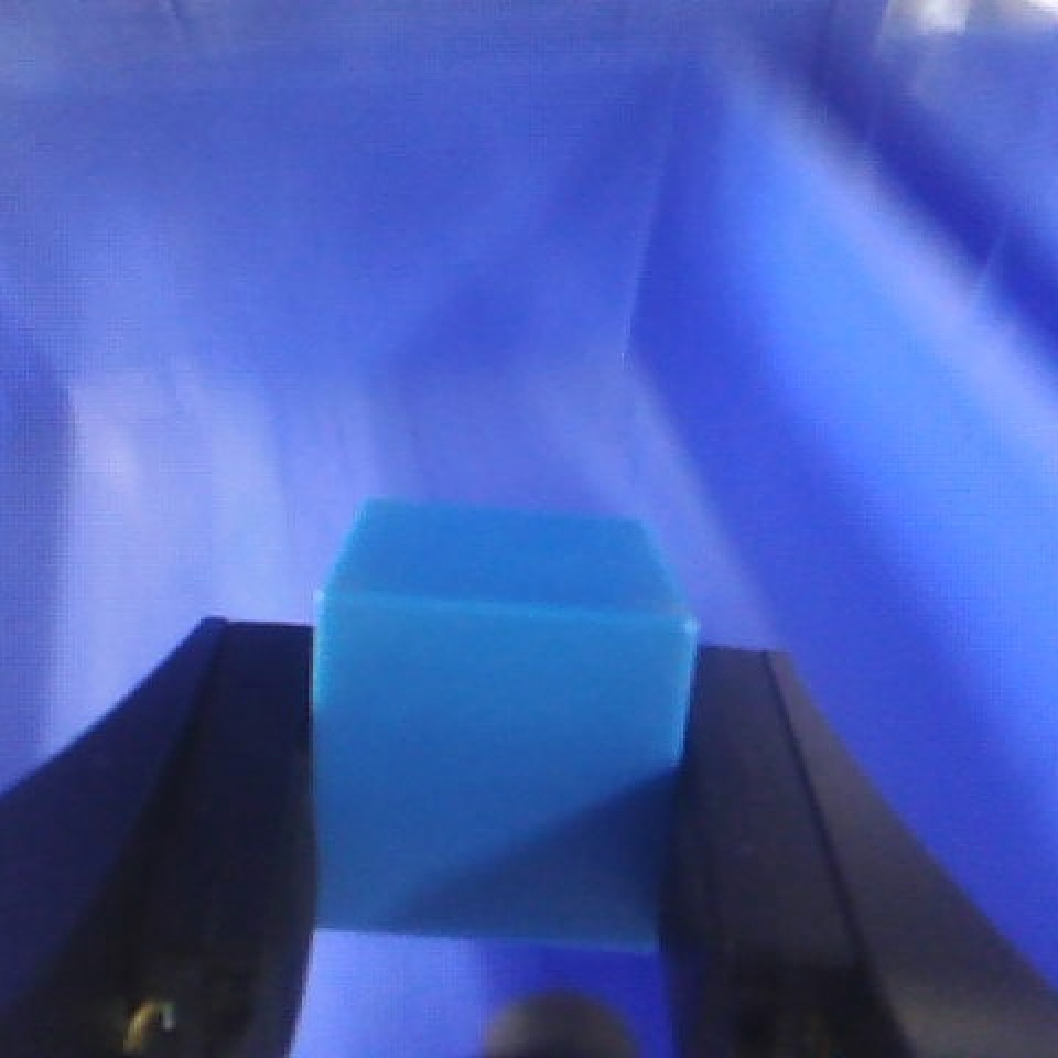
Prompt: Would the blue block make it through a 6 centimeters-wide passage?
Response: yep

